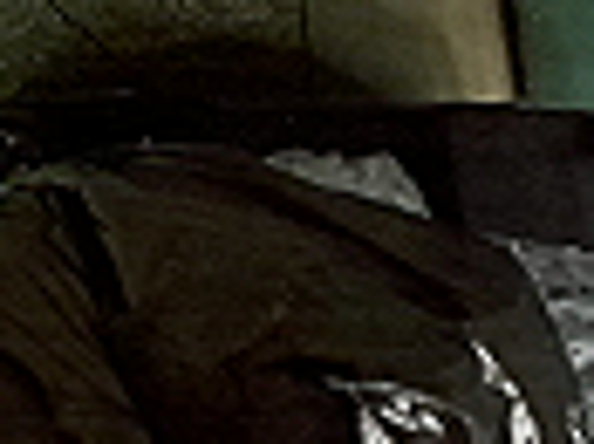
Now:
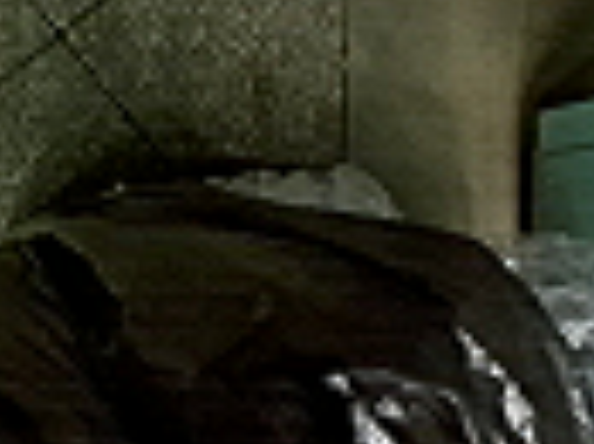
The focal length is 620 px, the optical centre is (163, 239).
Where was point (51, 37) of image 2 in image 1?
out of view
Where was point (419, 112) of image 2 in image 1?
out of view
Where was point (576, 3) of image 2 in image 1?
out of view
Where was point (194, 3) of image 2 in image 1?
out of view
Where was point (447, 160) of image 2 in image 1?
[420, 20]
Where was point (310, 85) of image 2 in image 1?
out of view
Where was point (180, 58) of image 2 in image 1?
out of view
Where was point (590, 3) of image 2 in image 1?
out of view
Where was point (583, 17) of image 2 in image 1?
out of view
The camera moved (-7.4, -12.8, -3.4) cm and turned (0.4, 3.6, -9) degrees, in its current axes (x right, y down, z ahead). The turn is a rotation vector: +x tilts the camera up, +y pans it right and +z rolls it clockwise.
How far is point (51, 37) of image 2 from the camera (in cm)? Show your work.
Match in image 1: out of view, so can't triangulate
Depth by eye ≈ 74.9 cm
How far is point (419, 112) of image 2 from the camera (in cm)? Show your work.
Match in image 1: out of view, so can't triangulate
Depth by eye ≈ 91.1 cm
